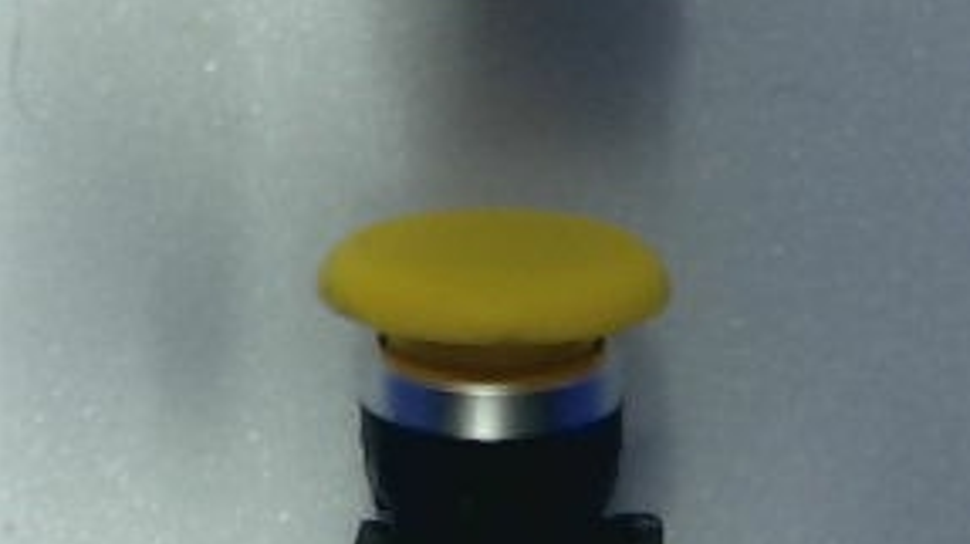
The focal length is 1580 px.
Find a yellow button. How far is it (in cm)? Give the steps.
Location: (498, 275)
Opposite edges: (322, 278), (667, 278)
Apparent size = 667 − 322 = 345 px
True size ≈ 3.9 cm
Depth = focal length × true size ÷ apparent size = 1580 × 3.9 ÷ 345 = 17.9 cm
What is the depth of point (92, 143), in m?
0.192
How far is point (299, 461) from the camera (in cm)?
19.6
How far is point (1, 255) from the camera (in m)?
0.194
